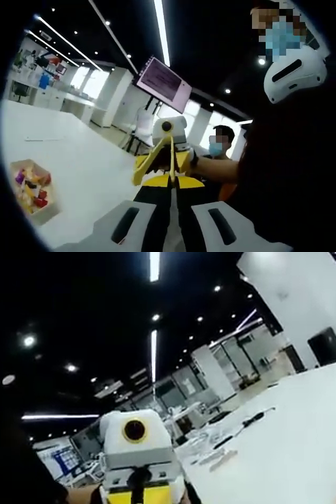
i need the depth for the white table near (313, 434)
Use feet. Answer: 1.9 ft
Is the point at (67, 435) at less than 10 ft from the camera? Answer: no
Let me check the distance from the point at (311, 332) to the white table near (313, 434). Use feet. Answer: 8.9 ft
Measure the straight-line distance from the point at (221, 389) to the point at (180, 459). Use feet. Answer: 14.8 ft
